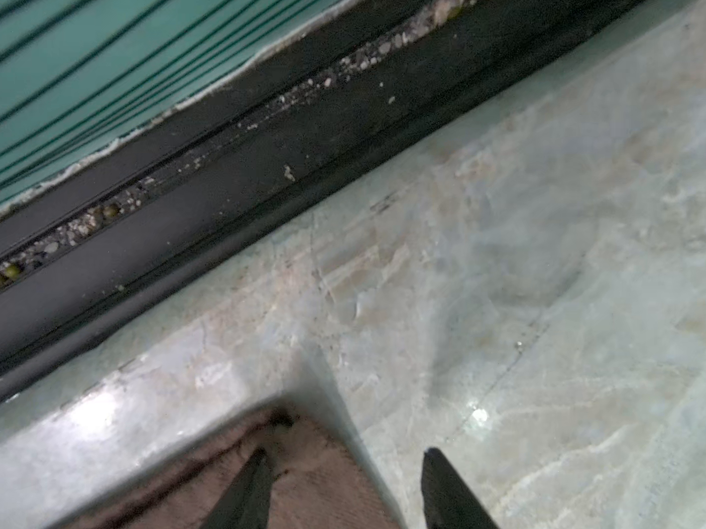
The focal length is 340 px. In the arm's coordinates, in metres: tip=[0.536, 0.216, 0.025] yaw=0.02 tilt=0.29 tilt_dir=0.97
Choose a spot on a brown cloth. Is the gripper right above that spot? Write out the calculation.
Brown cloth: at (330, 521)
Spot straight below the gripper: (336, 438)
Error right in the image ≈ -0.003 m
Error up in the image ≈ -0.028 m
Image right, in the arm's axes = (cos(yaw), sin(yaw)) = (cos(0.02), sin(0.02)) = (1.000, 0.020)
Image up, in the arm's axes = (-sin(yaw), cos(yaw)) = (-0.020, 1.000)
Move = error right × image right + error up × image up = -0.003 × (1.000, 0.020) + (-0.028) × (-0.020, 1.000) = (-0.002, -0.028) m
New position = tip + move = (0.536, 0.216) + (-0.002, -0.028) = (0.534, 0.188) m
Distance to move = √((-0.002)² + (-0.028)²) = 0.028 m
Lined up (within 0.02 m)? 0.028 ≥ 0.02, so no
